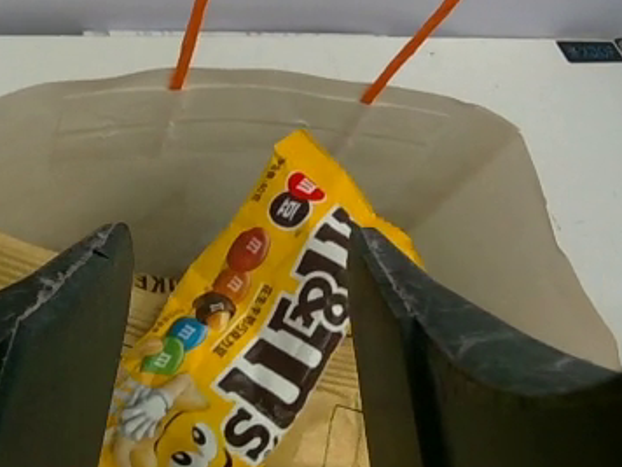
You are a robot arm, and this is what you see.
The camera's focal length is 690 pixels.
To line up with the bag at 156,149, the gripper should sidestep left.
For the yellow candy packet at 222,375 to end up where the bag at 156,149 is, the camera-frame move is 2.9 centimetres to the left, 6.3 centimetres up and 7.3 centimetres forward.
